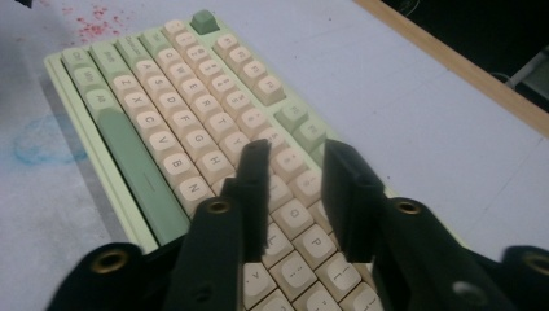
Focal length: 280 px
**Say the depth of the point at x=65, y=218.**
16.0cm

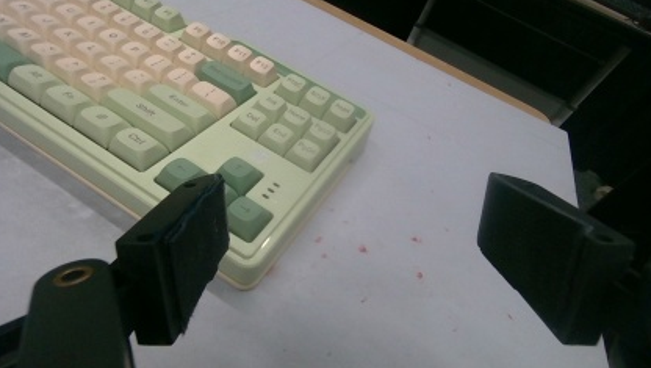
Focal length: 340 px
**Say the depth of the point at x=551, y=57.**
140.0cm

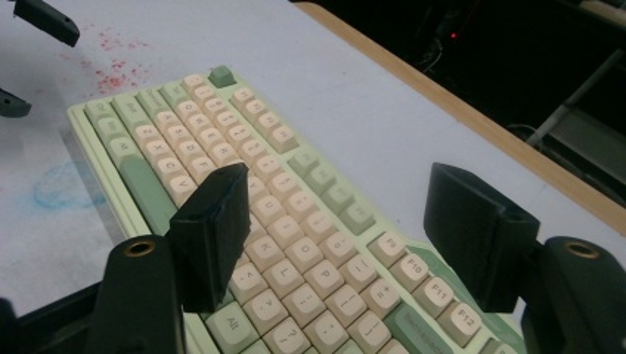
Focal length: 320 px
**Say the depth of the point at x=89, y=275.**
18.3cm

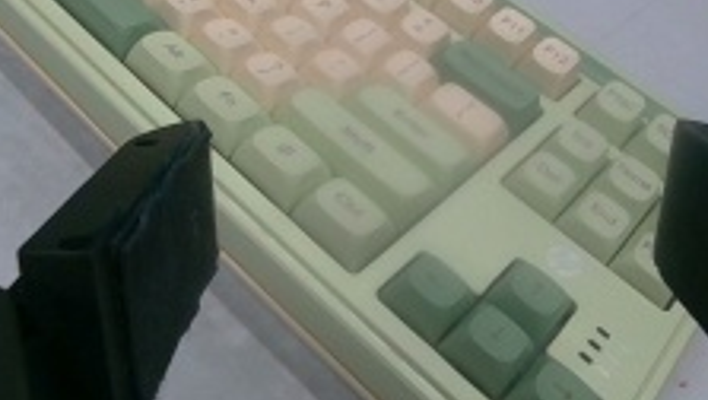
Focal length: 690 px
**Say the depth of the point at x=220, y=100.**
19.0cm

